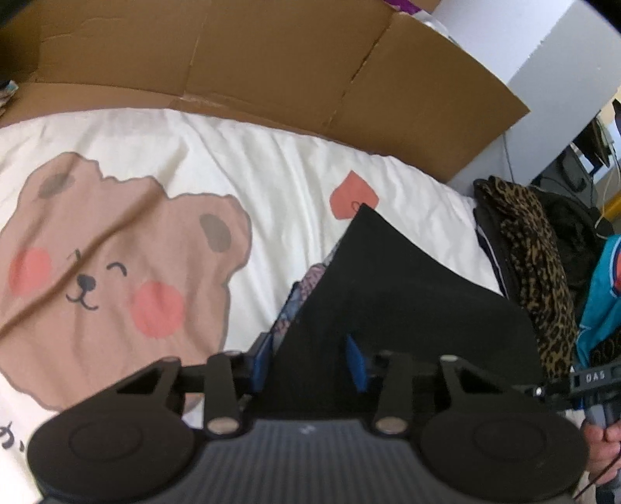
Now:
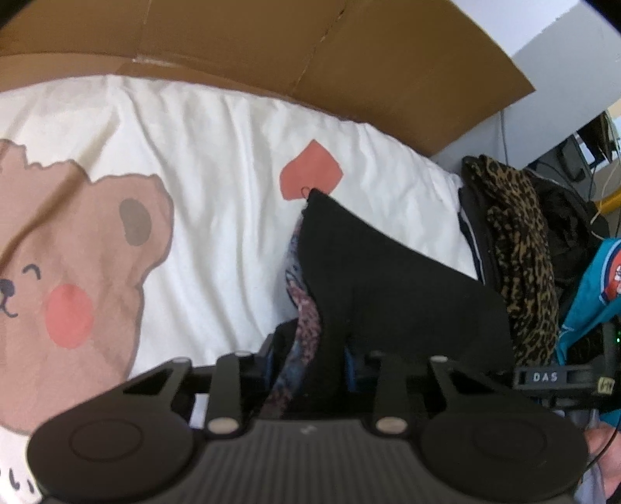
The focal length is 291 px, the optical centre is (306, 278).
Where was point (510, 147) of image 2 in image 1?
[514, 165]
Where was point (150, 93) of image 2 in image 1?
[210, 127]
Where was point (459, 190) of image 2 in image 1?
[474, 210]
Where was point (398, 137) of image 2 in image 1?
[418, 167]
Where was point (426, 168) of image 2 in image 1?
[445, 192]
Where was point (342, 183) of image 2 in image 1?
[379, 206]
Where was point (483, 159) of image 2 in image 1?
[492, 180]
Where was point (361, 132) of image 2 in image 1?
[388, 163]
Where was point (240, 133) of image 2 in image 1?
[292, 165]
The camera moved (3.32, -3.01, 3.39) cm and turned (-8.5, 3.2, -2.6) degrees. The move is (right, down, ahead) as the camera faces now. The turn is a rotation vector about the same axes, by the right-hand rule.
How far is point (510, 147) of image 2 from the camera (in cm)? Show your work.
In image 1: (514, 165)
Lens distortion: too large to triangulate
Estimated depth ≈ 34.0 cm
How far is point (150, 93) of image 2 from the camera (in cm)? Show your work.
In image 1: (210, 127)
Lens distortion: too large to triangulate
Estimated depth ≈ 19.2 cm
